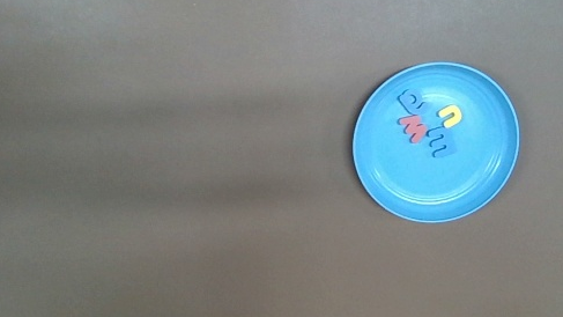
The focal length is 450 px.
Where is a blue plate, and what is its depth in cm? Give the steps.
Position in the image: (436, 135)
Edge pixels: (354, 142), (518, 142)
Span in the image = 518 - 354 = 164 px
Real span ~ 19.5 cm
Depth = focal length * real span / span in the image = 450 * 19.5 / 164 = 53.5 cm
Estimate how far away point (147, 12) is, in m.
0.525
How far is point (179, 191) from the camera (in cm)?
58.9
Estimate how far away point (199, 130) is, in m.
0.564
